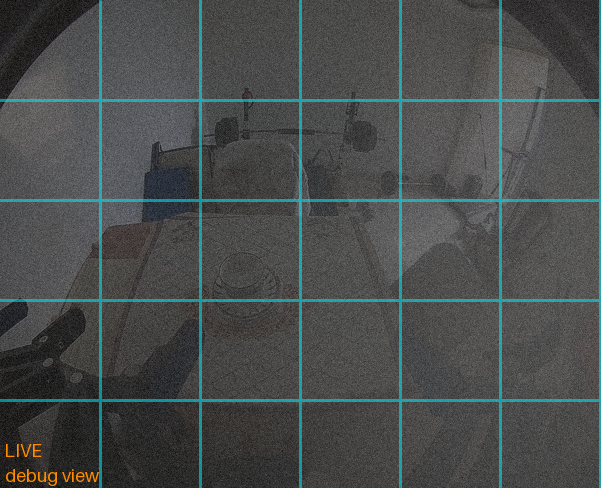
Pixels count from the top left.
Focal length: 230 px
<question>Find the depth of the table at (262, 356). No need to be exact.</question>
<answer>Depth: 0.5 m.</answer>
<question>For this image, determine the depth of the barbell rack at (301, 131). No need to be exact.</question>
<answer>Maybe 1.9 m.</answer>
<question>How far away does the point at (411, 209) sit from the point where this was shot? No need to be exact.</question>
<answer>2.3 m or so.</answer>
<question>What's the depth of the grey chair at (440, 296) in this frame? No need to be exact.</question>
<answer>It's 0.7 m away.</answer>
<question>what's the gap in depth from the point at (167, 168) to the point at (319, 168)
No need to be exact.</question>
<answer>About 1.1 m.</answer>
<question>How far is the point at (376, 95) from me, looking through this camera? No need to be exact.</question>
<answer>That's 1.9 m.</answer>
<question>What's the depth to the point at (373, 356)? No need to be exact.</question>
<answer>0.5 m, roughly.</answer>
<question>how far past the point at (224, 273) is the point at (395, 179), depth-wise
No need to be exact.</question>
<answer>Roughly 1.7 m farther from the camera.</answer>
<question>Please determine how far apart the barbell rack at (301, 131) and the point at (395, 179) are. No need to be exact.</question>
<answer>Around 1.1 m, point to point.</answer>
